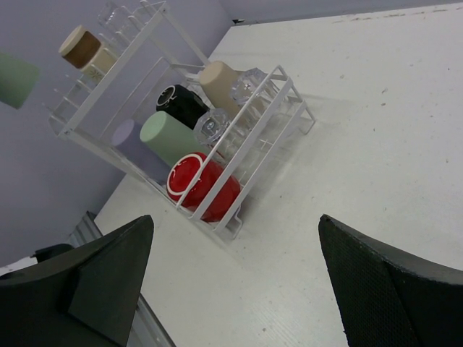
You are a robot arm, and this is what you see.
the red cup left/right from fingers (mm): 74 left
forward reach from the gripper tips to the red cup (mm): 204
